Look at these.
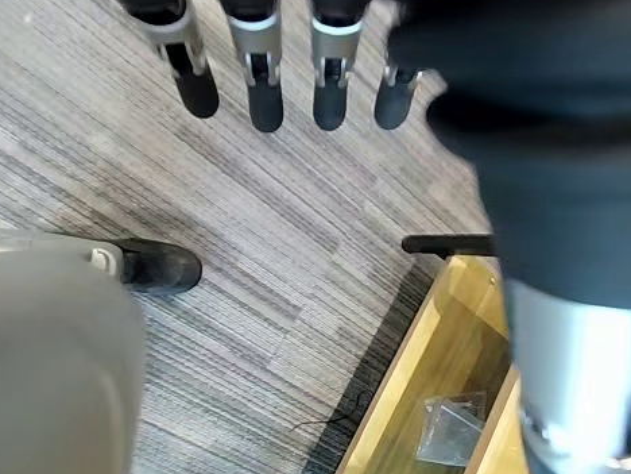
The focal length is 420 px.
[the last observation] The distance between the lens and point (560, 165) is 0.066 m.
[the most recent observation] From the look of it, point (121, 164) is 0.561 m from the camera.
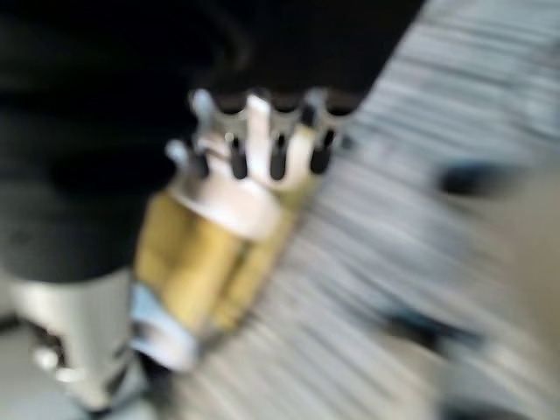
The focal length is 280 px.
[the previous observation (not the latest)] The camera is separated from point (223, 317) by 0.623 m.
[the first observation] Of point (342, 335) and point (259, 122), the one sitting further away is point (342, 335).
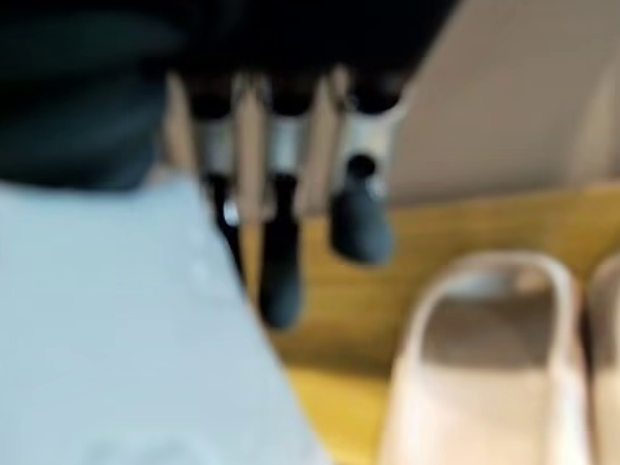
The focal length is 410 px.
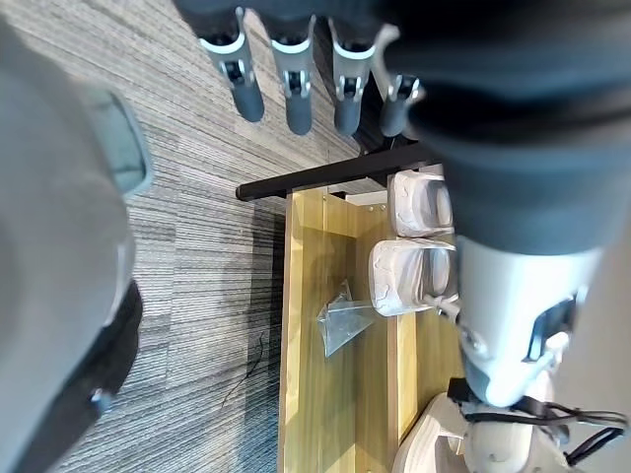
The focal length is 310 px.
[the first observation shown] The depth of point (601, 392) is 0.094 m.
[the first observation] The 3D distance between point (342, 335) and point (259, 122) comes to 0.581 m.
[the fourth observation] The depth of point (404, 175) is 0.382 m.
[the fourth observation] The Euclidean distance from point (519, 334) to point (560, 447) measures 0.225 m.
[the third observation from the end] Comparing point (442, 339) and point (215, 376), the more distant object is point (215, 376).
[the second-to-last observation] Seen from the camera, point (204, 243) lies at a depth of 0.084 m.
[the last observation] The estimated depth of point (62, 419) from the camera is 0.073 m.
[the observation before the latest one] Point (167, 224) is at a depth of 0.078 m.
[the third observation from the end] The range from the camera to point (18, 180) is 0.092 m.
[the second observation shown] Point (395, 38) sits 0.068 m from the camera.
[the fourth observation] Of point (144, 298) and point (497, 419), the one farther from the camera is point (144, 298).
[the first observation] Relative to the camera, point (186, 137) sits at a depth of 0.600 m.
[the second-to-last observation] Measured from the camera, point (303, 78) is 0.089 m away.
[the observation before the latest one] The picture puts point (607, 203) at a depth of 0.331 m.
